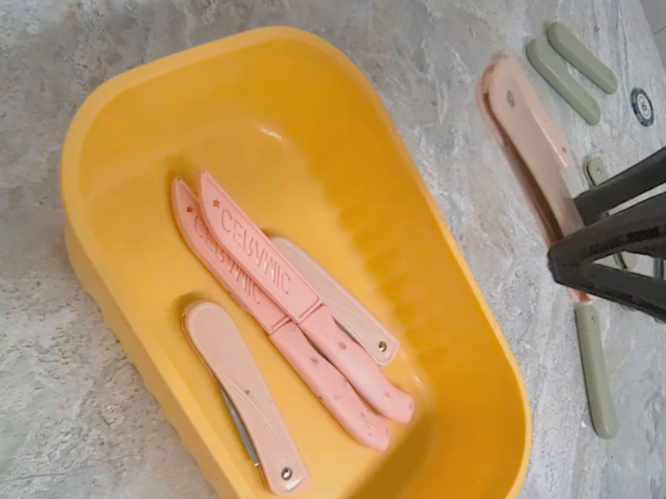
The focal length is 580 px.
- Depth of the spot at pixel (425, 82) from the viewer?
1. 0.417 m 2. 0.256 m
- 1.
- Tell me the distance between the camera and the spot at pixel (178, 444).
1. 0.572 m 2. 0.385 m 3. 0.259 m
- 3.
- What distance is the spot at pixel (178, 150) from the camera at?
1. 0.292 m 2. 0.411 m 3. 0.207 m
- 1.
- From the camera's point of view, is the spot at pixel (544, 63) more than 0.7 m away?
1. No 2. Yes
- 1.
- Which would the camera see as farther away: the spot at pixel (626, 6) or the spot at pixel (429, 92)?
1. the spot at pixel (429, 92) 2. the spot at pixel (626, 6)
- 2.
